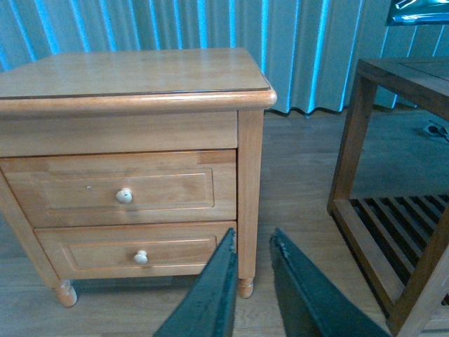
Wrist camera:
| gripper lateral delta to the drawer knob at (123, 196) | 17 centimetres left. |
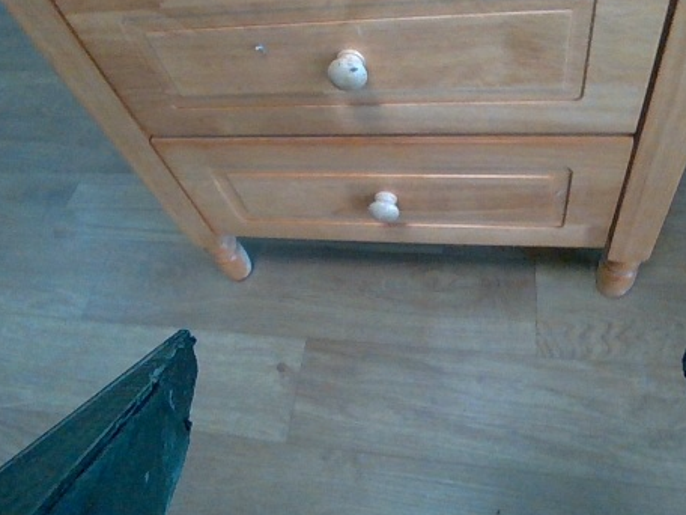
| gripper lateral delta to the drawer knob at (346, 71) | 3 centimetres left. |
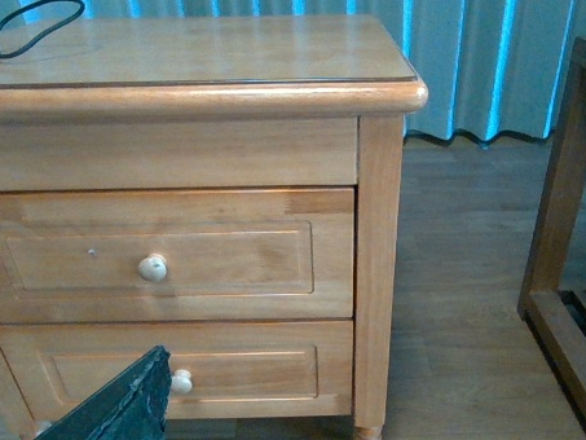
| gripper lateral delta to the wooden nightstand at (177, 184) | 14 centimetres left. |
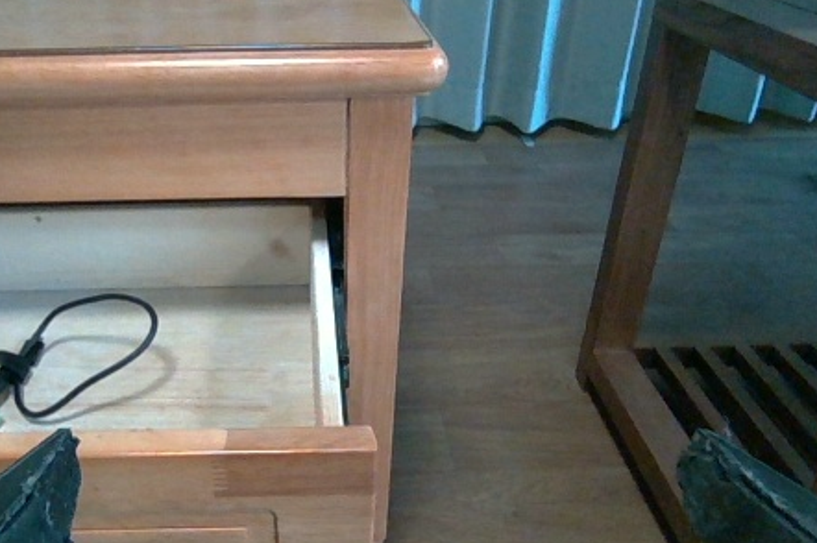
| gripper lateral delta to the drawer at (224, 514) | 4 centimetres left. |
